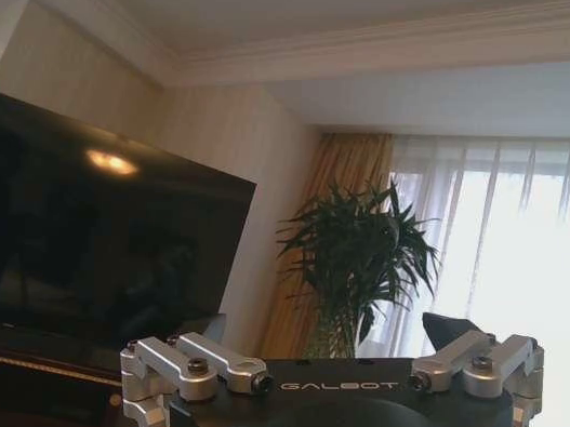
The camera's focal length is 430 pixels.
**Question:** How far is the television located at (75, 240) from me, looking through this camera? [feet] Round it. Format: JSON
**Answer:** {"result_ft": 6}

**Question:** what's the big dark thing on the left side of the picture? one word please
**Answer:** television

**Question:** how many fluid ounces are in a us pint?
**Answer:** there are 16 fluid ounces in a us pint.

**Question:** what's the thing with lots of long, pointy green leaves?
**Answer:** it's a leafy potted-style plant standing near the curtains.

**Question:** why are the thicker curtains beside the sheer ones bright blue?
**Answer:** they aren't blue, they're a golden tan color.

